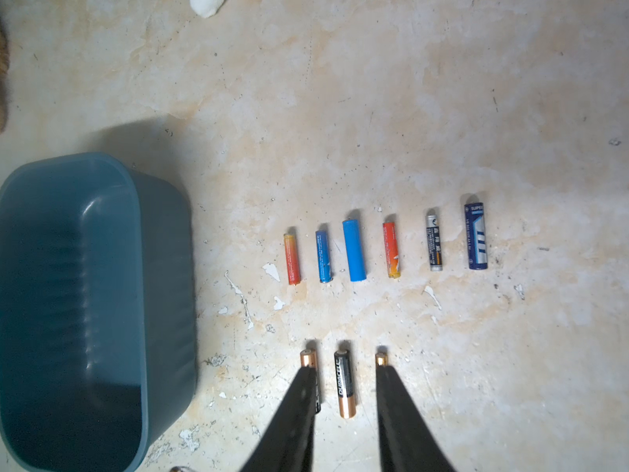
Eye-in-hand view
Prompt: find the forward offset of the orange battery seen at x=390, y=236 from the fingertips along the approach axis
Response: approximately 13.1 cm

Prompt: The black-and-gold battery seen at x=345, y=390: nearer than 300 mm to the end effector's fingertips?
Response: yes

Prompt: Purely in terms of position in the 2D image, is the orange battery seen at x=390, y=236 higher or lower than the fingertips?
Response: higher

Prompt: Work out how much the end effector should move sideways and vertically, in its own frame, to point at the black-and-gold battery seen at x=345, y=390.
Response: right: 0.9 cm, down: 12.2 cm

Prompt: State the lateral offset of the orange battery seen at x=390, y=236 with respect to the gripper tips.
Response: right: 4.5 cm

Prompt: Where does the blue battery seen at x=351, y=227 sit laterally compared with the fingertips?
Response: right: 1.3 cm

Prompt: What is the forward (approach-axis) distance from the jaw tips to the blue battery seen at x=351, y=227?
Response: approximately 13.7 cm

